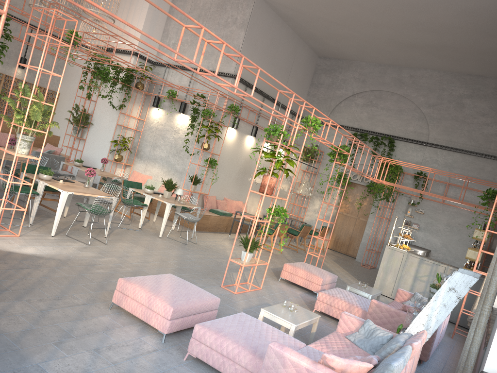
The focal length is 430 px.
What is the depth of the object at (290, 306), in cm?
576.9
